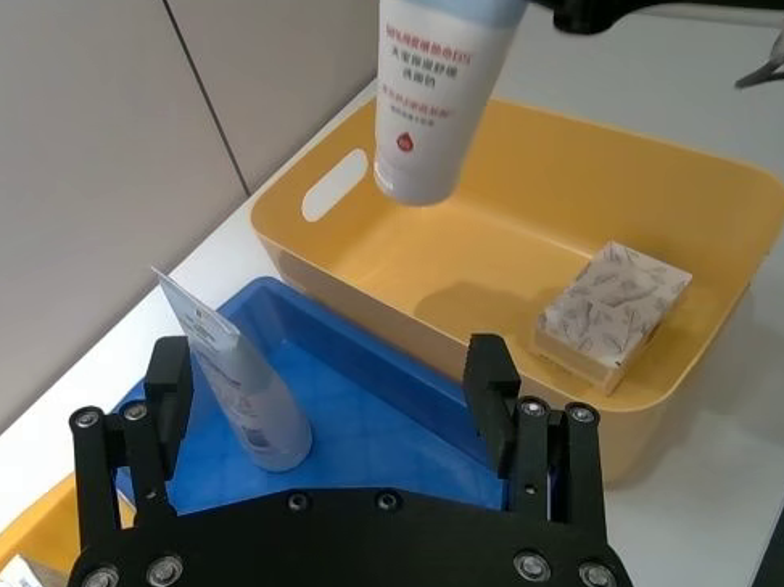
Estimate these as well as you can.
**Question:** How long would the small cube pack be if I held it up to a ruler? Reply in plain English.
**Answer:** Tip to tip, the small cube pack measures about 9.9 cm.

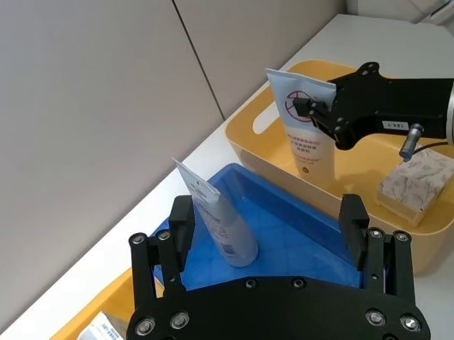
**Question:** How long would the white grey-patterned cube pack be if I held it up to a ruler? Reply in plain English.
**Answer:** Tip to tip, the white grey-patterned cube pack measures about 9.9 cm.

